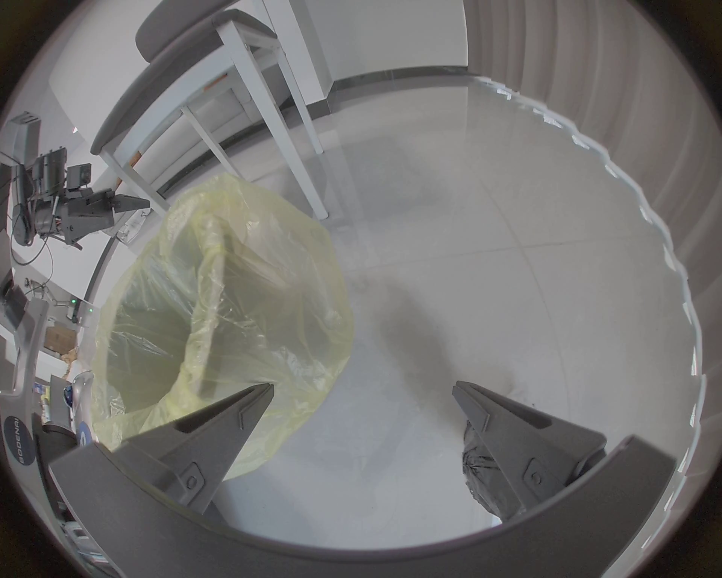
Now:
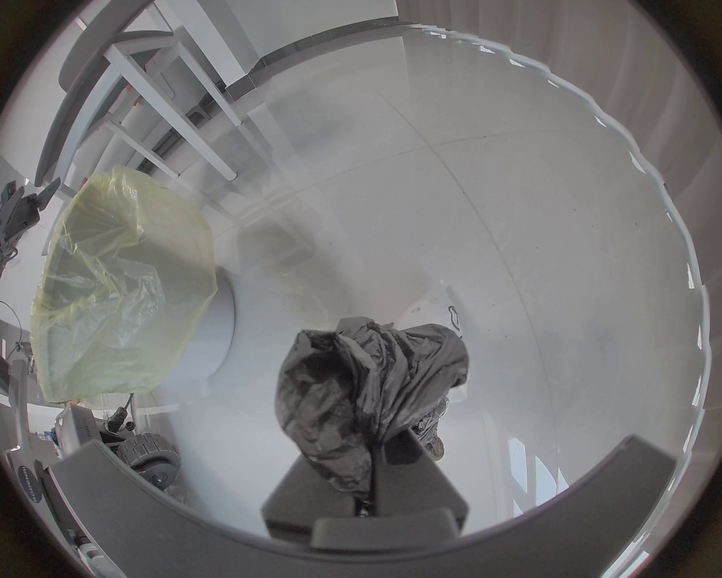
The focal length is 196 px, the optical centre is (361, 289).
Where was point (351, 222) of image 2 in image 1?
[456, 311]
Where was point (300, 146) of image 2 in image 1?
[399, 209]
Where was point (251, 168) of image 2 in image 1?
[342, 214]
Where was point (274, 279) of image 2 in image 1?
[379, 347]
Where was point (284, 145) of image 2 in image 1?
[380, 200]
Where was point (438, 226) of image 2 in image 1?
[523, 329]
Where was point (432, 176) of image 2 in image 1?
[522, 280]
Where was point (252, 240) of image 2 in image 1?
[353, 299]
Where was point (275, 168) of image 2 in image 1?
[373, 224]
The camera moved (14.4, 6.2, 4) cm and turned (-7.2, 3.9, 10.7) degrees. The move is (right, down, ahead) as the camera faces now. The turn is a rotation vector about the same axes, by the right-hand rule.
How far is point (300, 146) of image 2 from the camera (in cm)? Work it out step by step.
Match in image 1: (399, 209)
Lens distortion: too large to triangulate
Depth by eye ≈ 34.1 cm
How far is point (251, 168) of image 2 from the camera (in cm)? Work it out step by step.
Match in image 1: (342, 214)
Lens distortion: too large to triangulate
Depth by eye ≈ 36.6 cm
